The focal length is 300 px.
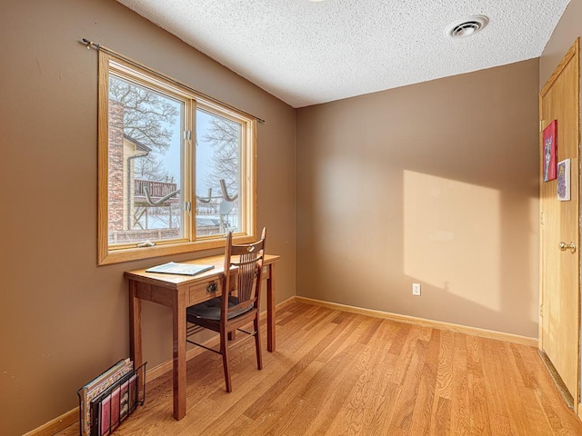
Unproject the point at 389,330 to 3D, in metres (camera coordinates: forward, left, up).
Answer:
(2.96, -0.98, -1.12)

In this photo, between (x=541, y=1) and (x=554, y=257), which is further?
(x=554, y=257)

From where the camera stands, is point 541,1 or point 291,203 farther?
point 291,203

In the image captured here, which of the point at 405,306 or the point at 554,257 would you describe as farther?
the point at 405,306

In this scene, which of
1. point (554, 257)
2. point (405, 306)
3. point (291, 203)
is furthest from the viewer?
point (291, 203)

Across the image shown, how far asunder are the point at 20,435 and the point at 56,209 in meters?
1.14

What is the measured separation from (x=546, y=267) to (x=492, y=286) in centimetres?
47

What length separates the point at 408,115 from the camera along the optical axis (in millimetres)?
3109

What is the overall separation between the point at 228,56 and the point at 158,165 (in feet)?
3.72

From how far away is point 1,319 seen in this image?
1.40 m

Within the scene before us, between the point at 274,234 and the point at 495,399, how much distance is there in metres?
2.36

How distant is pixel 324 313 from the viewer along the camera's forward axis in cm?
342

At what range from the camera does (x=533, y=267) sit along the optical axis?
2.60m

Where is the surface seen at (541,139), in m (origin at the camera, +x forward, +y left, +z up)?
(2.48, -2.10, 0.66)

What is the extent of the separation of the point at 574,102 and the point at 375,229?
1903 mm

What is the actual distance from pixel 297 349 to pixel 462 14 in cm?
279

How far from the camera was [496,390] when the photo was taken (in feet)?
6.44

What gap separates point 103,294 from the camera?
1.81 meters

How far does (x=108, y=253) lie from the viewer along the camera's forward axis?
6.04 feet

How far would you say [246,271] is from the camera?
2092mm

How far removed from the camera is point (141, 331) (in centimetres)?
201

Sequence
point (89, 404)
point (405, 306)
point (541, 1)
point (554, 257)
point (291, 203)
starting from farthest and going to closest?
point (291, 203), point (405, 306), point (554, 257), point (541, 1), point (89, 404)

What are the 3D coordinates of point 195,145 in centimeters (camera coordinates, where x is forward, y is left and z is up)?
(247, 79, 60)
